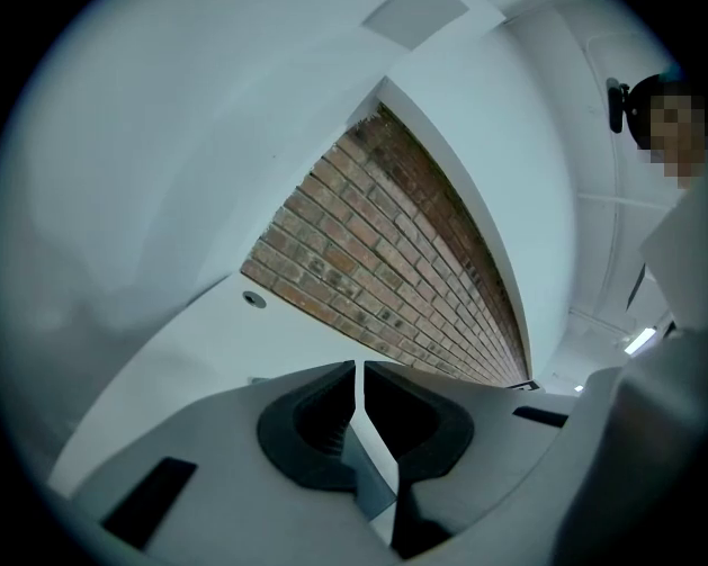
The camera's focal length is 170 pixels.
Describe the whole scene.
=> A gripper with black jaws points towards a white surface, with a section of brick wall beyond it framed by smooth white surfaces. At the right edge there is part of a person with a blurred-out face, and lights are visible in the background. The view is tilted and curved by the wide lens.
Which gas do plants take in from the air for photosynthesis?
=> Carbon dioxide
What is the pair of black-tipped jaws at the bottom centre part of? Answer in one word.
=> Gripper
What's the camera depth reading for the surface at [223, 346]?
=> about 8.9 inches
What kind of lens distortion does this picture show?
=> It has a strong fisheye look, with curved lines and dark rounded corners.
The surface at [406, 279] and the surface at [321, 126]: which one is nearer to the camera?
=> the surface at [321, 126]
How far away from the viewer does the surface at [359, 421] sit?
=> about 10.8 inches
